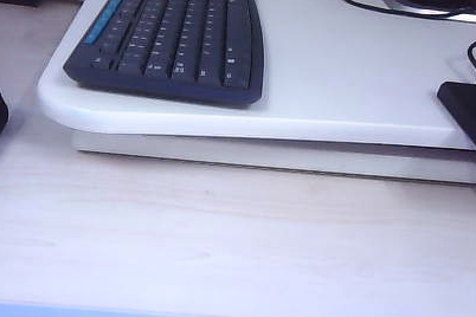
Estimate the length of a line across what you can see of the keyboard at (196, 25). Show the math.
Actual span ~ 14.4 cm
Edges: (99, 13), (260, 34)
Span in the image = sqrt((260 - 99)**2 + (34 - 13)**2) = 162 px
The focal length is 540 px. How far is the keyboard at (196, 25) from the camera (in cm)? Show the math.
Distance from the camera = focal length * actual span / span in the image = 540 * 14.4 / 162 = 48.0 cm
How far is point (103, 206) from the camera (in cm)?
38.3
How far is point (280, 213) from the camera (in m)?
0.398
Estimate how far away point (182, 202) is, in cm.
39.5
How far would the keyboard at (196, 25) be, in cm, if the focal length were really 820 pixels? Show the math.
Distance from the camera = focal length * actual span / span in the image = 820 * 14.4 / 162 = 72.9 cm
